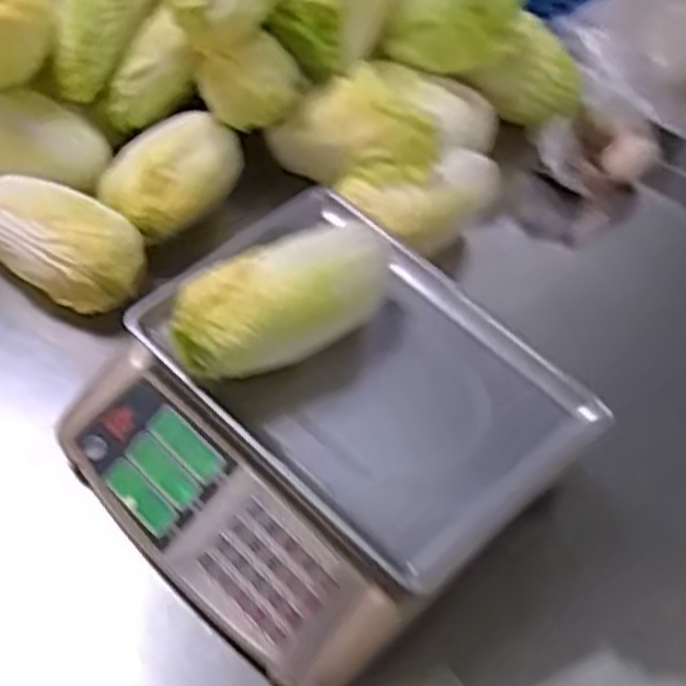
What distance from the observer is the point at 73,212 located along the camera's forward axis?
765mm

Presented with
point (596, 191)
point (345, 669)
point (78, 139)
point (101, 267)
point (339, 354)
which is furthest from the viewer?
point (596, 191)

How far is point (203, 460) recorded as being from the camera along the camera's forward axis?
0.647 metres

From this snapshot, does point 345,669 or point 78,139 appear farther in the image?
point 78,139

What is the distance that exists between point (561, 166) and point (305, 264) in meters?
0.432

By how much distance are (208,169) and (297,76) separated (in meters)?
0.121

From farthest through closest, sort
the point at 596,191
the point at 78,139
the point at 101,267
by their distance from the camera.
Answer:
1. the point at 596,191
2. the point at 78,139
3. the point at 101,267

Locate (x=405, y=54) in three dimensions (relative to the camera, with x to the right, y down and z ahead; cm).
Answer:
(5.5, -28.1, 95.1)

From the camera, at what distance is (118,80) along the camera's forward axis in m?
0.841

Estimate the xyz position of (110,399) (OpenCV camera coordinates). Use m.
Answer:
(-0.190, 0.046, 0.679)

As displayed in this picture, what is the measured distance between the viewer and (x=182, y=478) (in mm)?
644

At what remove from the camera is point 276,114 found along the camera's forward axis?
88.6 cm

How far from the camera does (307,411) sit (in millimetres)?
656

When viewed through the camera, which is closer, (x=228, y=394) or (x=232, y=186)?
(x=228, y=394)

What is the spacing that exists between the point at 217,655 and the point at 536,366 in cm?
33.2

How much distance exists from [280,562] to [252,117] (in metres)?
0.467

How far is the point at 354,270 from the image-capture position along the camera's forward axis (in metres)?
0.649

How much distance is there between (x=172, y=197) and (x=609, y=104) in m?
0.473

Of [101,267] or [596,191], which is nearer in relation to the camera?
[101,267]

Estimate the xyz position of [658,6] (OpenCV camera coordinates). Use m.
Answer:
(0.480, -0.506, 1.548)

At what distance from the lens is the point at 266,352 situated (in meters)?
0.632

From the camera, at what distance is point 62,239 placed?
752 millimetres

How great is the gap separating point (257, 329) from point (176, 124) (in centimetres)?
35.0
